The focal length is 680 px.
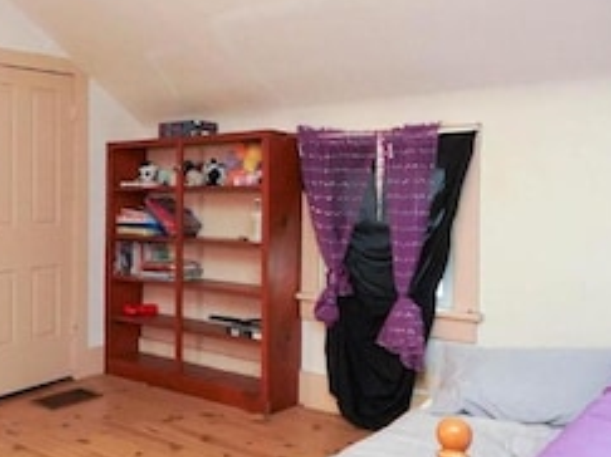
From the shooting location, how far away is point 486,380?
300 cm

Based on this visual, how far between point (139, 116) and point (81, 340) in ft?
5.22

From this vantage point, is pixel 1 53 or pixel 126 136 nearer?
pixel 1 53

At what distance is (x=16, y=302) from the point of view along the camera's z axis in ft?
12.6

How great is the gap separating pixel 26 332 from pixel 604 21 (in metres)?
3.31

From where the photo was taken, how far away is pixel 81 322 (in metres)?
4.24

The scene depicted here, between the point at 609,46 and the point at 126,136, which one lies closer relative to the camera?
the point at 609,46

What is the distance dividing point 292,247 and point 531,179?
1280 mm

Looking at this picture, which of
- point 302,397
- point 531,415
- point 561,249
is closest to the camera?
point 531,415

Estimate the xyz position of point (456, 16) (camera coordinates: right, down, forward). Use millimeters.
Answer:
(597, -896, 3114)

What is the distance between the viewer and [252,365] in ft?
13.9

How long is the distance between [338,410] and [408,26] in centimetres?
205

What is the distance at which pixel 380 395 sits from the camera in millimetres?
3625

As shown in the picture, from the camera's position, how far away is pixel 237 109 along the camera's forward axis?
13.9ft

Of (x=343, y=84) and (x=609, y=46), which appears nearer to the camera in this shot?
(x=609, y=46)

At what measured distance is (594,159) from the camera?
129 inches

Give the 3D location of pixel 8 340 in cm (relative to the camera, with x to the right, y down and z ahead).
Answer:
(-179, 67, 378)

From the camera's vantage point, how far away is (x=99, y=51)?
158 inches

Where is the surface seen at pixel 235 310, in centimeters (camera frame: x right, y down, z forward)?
(-48, 53, 431)

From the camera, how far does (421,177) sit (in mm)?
3577

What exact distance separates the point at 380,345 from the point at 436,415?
787 millimetres

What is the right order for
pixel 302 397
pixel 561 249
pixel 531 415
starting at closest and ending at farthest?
pixel 531 415, pixel 561 249, pixel 302 397

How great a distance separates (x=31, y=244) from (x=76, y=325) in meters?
0.64
